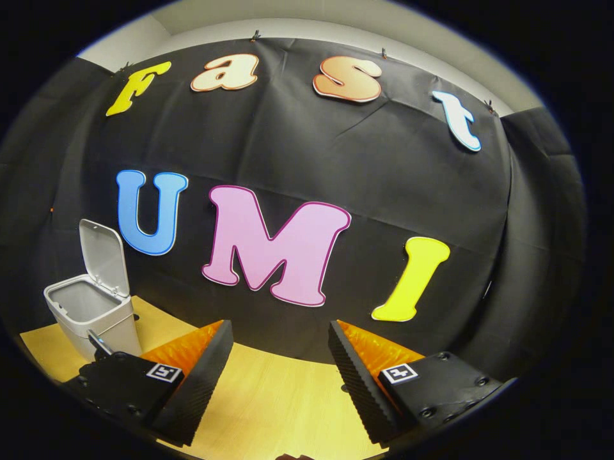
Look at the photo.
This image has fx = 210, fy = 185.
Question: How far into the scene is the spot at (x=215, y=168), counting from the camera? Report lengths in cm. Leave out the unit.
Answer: 54.0

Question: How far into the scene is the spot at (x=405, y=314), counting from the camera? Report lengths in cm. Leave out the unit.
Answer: 60.7

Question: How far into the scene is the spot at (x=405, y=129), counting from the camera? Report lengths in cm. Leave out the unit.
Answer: 49.0

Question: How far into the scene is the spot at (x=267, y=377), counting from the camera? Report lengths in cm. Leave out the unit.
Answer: 55.4

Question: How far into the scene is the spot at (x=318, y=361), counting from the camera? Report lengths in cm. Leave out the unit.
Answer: 69.8

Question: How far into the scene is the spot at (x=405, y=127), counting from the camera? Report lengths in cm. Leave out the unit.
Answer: 48.9

